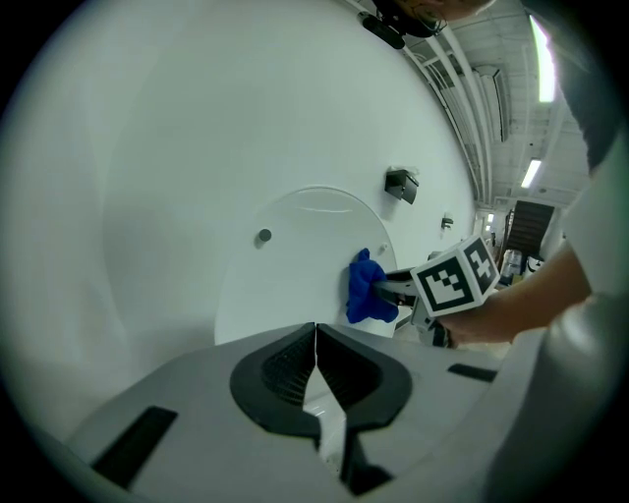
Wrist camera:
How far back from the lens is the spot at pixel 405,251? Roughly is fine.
0.92 m.
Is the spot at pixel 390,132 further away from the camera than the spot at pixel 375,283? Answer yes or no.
Yes.
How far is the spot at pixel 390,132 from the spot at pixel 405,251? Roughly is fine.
0.74 m.
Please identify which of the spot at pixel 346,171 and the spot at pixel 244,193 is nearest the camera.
The spot at pixel 244,193.
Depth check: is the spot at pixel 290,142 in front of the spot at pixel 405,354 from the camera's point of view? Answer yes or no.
No.
